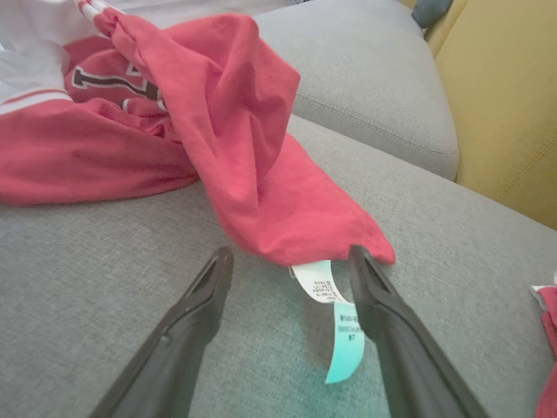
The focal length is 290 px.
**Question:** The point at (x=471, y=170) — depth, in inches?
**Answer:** about 19.8 in

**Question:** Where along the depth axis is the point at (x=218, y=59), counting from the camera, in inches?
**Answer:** about 5.7 in

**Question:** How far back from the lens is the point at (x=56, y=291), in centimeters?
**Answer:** about 13.0 cm

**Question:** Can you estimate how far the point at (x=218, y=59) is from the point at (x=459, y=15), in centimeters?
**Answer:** about 146.3 cm

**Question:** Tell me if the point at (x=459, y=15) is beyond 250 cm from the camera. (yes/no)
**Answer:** no

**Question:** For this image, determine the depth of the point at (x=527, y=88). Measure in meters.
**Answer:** about 0.445 m

